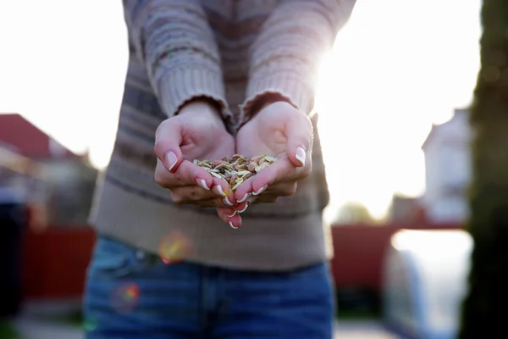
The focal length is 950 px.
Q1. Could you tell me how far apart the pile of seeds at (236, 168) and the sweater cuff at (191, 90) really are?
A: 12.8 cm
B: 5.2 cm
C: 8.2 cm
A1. A: 12.8 cm

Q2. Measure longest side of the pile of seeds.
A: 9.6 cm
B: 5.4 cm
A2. A: 9.6 cm

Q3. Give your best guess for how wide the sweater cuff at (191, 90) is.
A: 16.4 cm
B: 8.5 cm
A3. B: 8.5 cm

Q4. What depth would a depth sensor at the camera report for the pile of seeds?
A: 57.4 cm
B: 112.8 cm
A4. B: 112.8 cm

